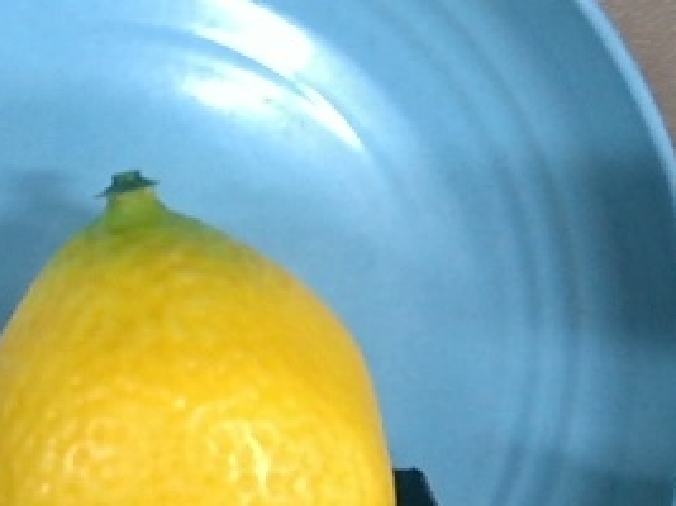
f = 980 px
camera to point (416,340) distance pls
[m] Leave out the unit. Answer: 0.179
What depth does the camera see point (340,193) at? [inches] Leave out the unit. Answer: 6.8
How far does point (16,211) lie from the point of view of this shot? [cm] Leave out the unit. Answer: 16.0
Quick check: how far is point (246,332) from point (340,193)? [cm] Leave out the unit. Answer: 5.3
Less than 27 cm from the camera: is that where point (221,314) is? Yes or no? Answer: Yes
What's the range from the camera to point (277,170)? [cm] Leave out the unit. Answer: 16.8
